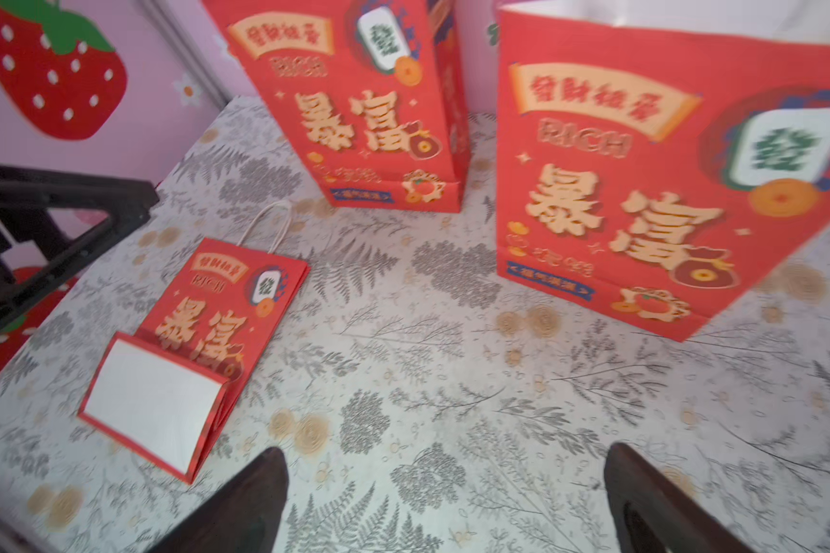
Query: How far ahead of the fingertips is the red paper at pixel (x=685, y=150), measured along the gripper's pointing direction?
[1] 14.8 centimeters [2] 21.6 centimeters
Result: 1
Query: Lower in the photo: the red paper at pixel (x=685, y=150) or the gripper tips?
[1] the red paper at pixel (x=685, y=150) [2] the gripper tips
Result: 2
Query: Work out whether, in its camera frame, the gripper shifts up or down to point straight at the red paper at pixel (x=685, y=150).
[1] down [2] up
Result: 2
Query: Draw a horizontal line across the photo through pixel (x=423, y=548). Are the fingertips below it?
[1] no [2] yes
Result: 1
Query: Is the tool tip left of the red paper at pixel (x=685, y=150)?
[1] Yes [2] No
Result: 1
